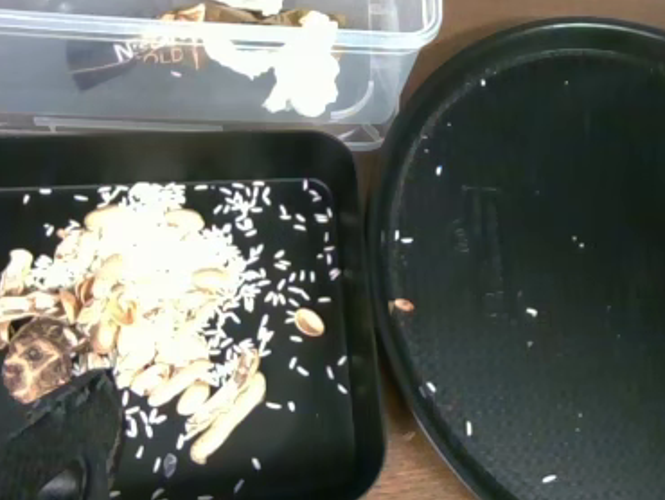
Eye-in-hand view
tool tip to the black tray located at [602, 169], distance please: The Euclidean distance from the gripper fingertips to the black tray located at [602, 169] is 33.1cm.
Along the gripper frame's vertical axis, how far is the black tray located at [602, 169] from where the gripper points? The gripper's vertical error to the black tray located at [602, 169], expressed in its own frame, is 8.8cm down.
